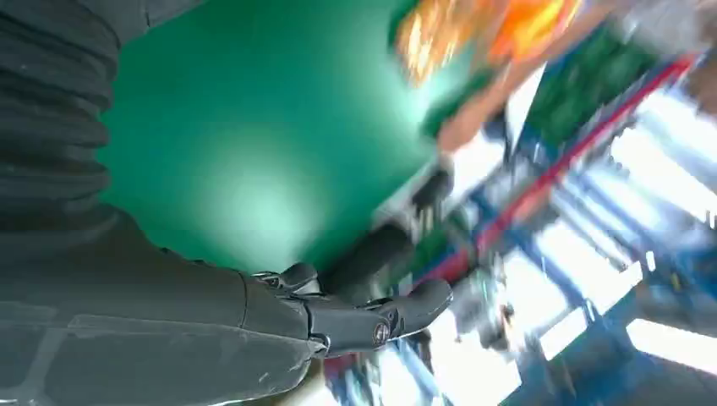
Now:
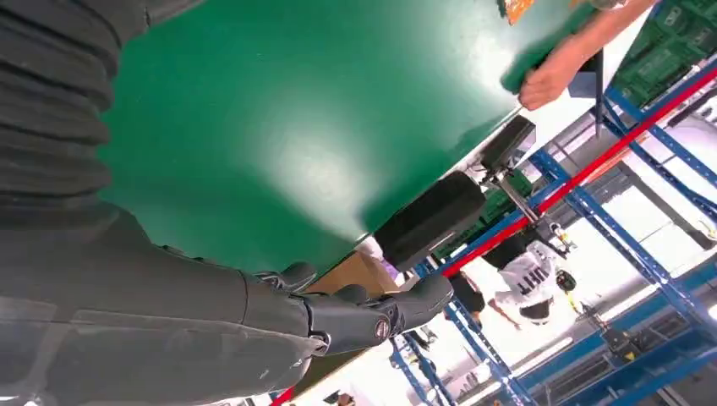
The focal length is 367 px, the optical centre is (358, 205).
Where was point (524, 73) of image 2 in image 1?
[439, 120]
